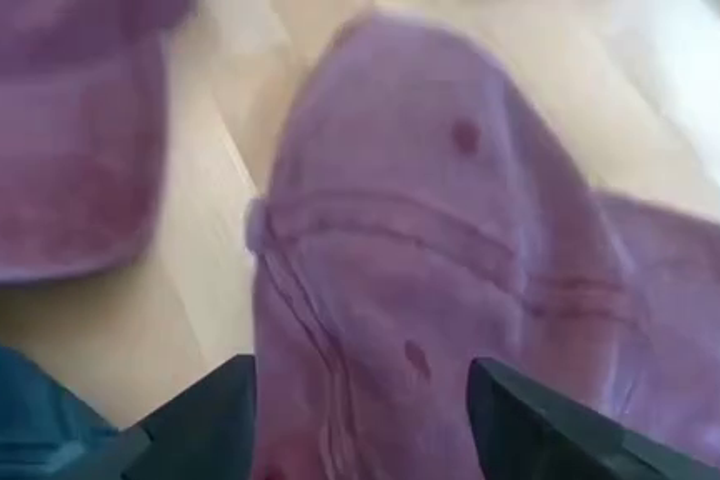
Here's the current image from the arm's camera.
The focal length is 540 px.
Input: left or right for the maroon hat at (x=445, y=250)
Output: Right
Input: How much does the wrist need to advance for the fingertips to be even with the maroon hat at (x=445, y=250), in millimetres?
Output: Approx. 69 mm
